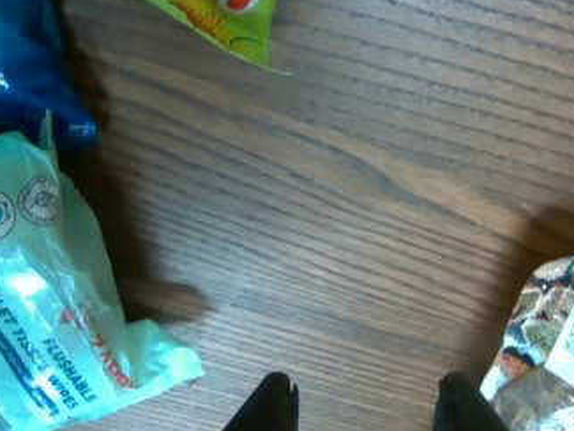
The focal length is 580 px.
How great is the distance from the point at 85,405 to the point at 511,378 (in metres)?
0.158

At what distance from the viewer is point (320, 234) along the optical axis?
0.225 metres

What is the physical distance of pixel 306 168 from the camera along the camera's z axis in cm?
21.3

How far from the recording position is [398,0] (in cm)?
18.8

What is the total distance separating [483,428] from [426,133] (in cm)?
15.0

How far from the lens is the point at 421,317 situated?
0.242 m

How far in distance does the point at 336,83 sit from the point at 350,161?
0.029m

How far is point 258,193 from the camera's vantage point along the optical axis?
0.217m

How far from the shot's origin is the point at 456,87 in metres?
0.200

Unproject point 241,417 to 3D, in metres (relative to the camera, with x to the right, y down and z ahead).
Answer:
(-0.006, 0.027, 0.079)

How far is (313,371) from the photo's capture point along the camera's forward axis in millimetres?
253

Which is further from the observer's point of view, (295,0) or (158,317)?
(158,317)

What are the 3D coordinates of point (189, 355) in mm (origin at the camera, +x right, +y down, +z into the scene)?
(-35, 52, 222)

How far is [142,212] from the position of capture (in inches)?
8.66

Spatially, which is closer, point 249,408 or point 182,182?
point 249,408

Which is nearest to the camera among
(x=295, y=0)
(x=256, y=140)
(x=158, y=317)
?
(x=295, y=0)

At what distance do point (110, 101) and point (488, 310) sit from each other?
17.1 cm

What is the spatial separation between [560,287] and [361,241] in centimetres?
8.1

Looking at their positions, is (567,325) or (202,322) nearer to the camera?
(567,325)

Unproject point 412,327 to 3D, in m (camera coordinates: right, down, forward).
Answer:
(0.054, 0.048, 0.244)

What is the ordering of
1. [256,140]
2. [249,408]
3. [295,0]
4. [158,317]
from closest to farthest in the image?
1. [249,408]
2. [295,0]
3. [256,140]
4. [158,317]

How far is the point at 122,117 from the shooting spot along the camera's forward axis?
0.672 ft

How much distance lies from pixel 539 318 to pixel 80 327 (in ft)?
0.541
